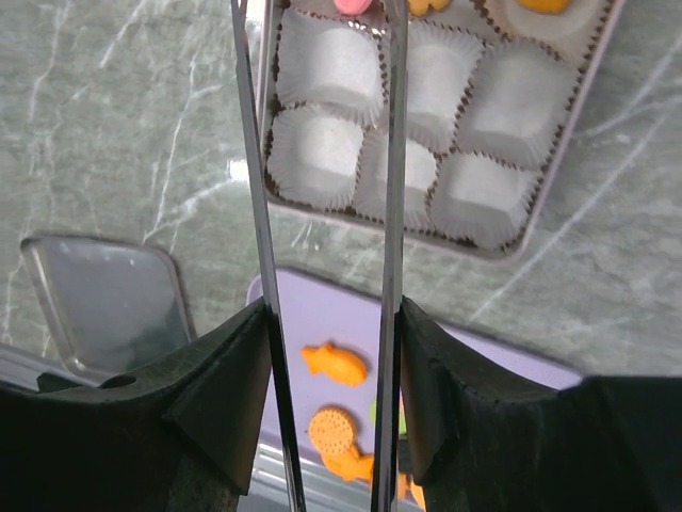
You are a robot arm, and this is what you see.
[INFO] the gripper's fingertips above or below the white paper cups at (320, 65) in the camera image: Below.
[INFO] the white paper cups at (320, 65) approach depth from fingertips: 19 cm.
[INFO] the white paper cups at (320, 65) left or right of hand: Left.
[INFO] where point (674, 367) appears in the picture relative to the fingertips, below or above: Below.
